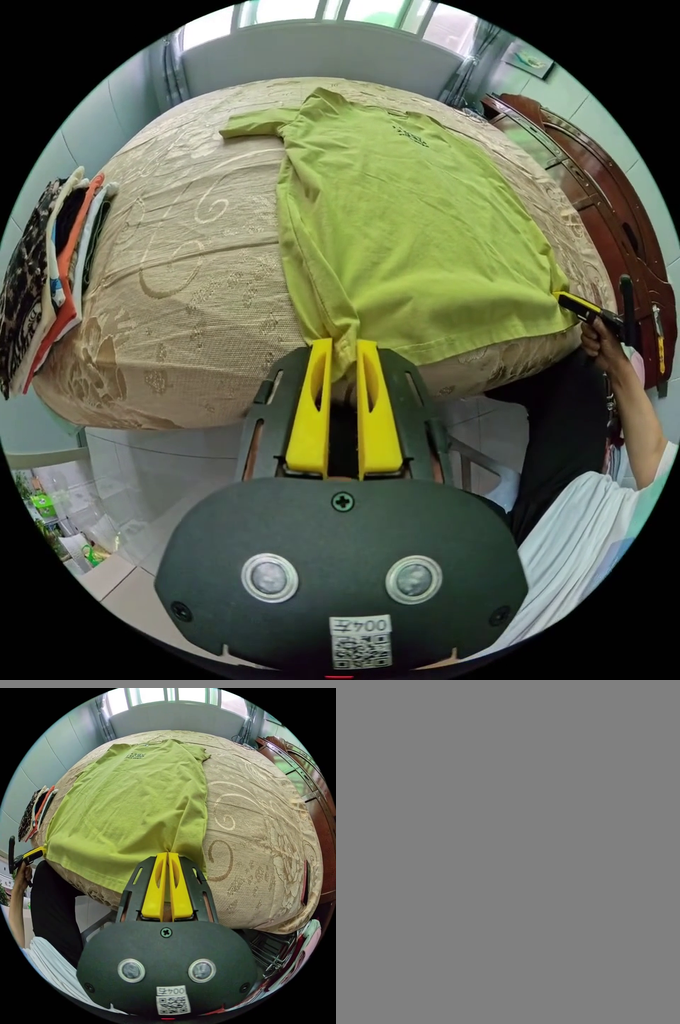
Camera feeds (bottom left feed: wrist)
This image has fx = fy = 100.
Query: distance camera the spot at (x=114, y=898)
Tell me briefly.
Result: It's about 17.1 cm away.
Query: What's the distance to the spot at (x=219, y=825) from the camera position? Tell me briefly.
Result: About 19.5 cm from the camera.
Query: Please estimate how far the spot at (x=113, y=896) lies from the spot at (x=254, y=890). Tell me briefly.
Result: 28.9 cm
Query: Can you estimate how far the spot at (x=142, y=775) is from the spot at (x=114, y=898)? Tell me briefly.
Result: I'd say 36.3 cm.
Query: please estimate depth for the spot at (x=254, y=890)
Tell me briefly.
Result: Depth: 15.0 cm.
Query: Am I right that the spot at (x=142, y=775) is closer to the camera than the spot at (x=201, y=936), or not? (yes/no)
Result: no
